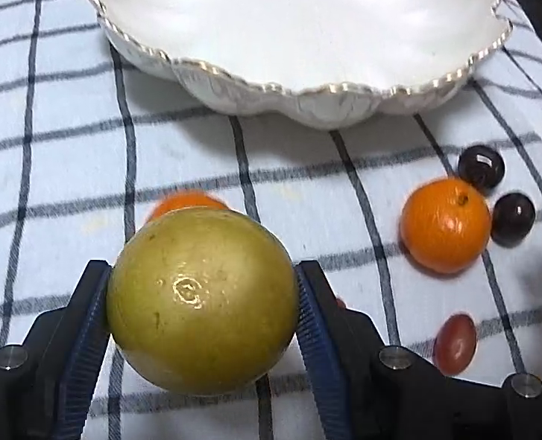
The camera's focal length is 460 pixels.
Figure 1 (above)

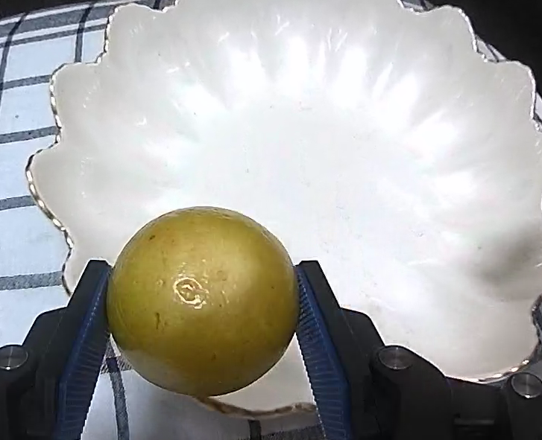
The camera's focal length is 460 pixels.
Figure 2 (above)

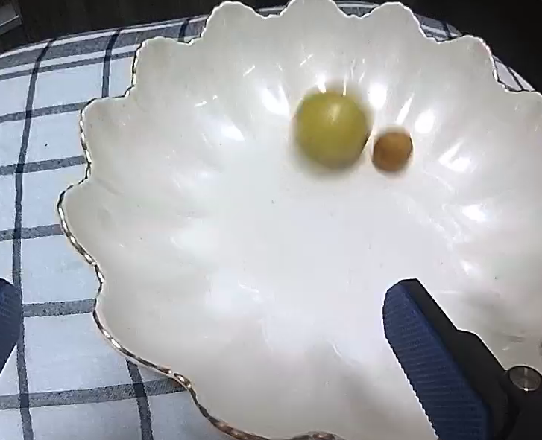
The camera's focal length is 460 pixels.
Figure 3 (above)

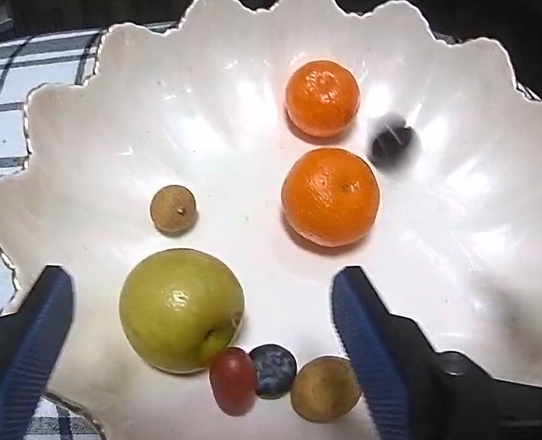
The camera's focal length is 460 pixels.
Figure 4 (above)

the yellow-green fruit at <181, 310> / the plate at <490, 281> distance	155 mm
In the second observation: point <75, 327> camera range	82 mm
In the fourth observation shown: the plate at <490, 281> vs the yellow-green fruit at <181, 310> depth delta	60 mm
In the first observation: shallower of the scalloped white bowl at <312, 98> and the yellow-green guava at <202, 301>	the yellow-green guava
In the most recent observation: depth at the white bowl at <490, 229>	232 mm
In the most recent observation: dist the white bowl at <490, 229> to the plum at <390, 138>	81 mm
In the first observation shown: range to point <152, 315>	89 mm
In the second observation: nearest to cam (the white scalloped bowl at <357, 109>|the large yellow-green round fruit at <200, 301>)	the large yellow-green round fruit
